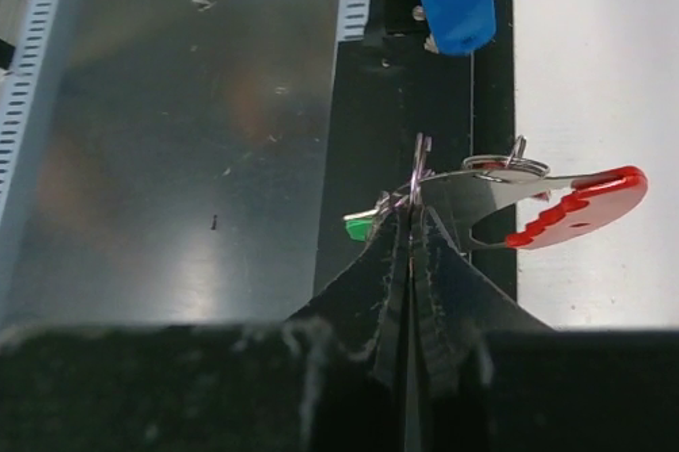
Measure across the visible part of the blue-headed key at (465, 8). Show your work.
True size: about 2.2 cm
Edge pixels: (425, 17), (493, 3)
Size in pixels = sqrt((493 - 425)^2 + (17 - 3)^2) = 69 px
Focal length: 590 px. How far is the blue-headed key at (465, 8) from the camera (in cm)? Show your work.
Distance = focal length * true size / size in pixels = 590 * 2.2 / 69 = 18.8 cm
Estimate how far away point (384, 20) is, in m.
0.545
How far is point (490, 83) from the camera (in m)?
0.513
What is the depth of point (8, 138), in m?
0.605
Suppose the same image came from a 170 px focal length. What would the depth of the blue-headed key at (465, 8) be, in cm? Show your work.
Distance = focal length * true size / size in pixels = 170 * 2.2 / 69 = 5.4 cm
